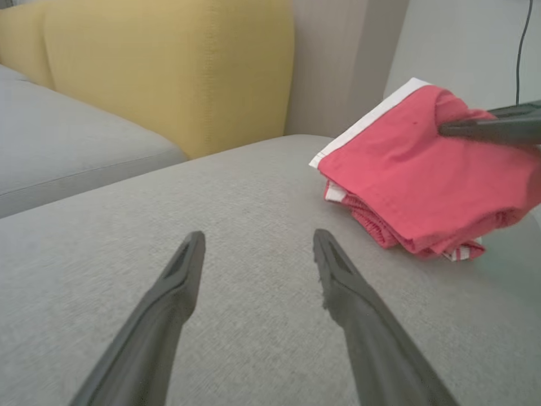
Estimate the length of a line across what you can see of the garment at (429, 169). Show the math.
True size ≈ 15.7 cm
Opposite edges: (378, 105), (482, 235)
Size in the image = √((482 − 378)² + (235 − 105)²) = 166 px
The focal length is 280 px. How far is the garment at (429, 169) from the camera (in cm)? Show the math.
Distance = focal length × true size / size in the image = 280 × 15.7 / 166 = 26.5 cm
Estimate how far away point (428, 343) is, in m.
0.193
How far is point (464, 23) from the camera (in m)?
0.673
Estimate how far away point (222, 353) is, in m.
0.164
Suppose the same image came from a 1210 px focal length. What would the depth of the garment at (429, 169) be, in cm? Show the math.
Distance = focal length × true size / size in the image = 1210 × 15.7 / 166 = 114.4 cm
